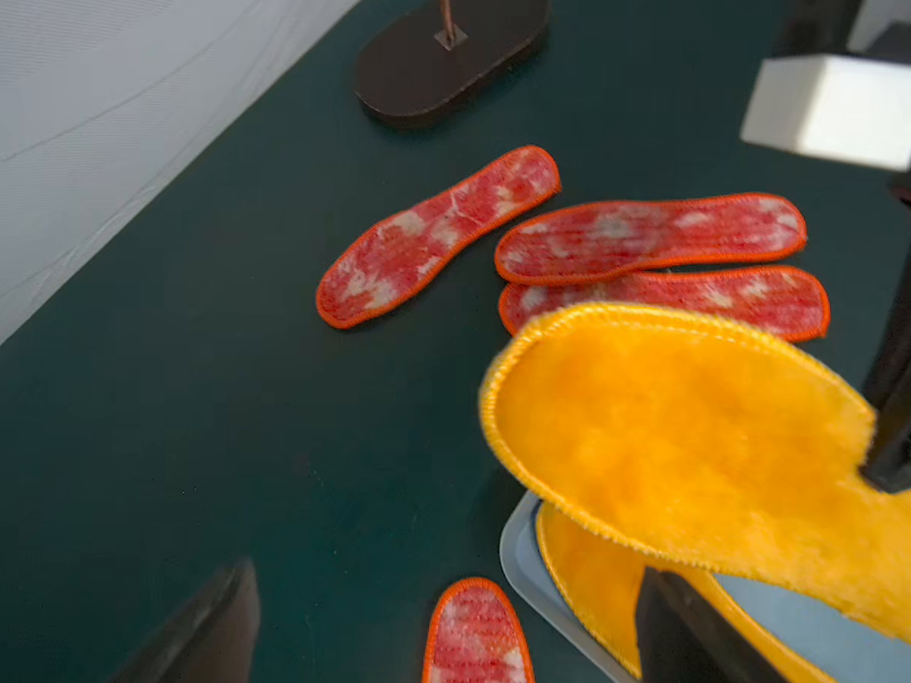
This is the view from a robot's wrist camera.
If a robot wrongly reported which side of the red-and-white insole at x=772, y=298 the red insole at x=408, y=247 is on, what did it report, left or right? Right
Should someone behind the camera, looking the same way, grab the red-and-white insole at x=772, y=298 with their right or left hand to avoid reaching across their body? Right
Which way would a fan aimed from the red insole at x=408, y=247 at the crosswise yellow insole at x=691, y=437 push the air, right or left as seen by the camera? Right
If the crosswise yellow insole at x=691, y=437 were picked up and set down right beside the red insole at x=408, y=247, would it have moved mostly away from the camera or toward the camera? Away from the camera
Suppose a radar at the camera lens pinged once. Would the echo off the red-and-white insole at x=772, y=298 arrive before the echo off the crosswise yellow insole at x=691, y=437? No
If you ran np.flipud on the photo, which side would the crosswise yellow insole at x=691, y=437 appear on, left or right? Right
